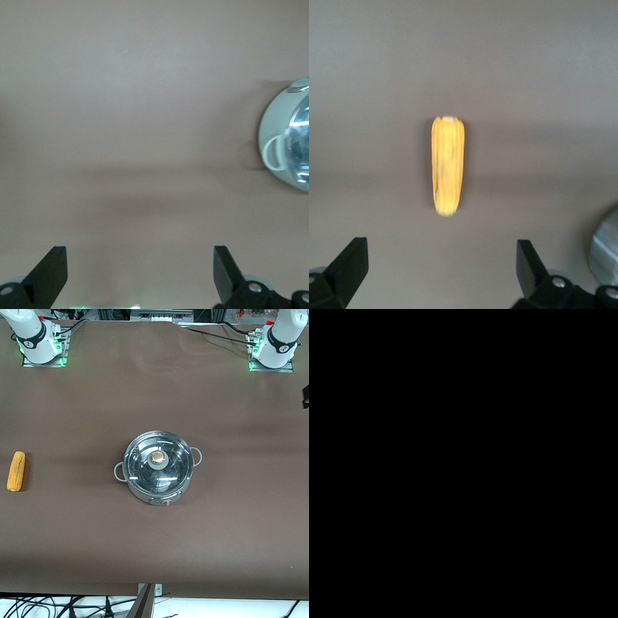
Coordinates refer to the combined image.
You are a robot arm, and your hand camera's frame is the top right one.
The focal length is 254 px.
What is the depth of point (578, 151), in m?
0.43
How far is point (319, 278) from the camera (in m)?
0.11
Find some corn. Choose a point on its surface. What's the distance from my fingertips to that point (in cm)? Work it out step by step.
Where the fingertips would meet: pixel (444, 245), depth ~ 16.4 cm
Corn: pixel (447, 167), depth ~ 37.8 cm
Ahead = object depth - fingertip depth = 37.8 - 16.4 = 21.4 cm
Right of the fingertips ~ -1.0 cm
Down from the fingertips ~ -3.8 cm
Distance = sqrt(ahead**2 + right**2 + down**2) = sqrt(21.4**2 + (-1.0)**2 + (-3.8)**2) = 21.8 cm
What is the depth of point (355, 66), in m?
0.38
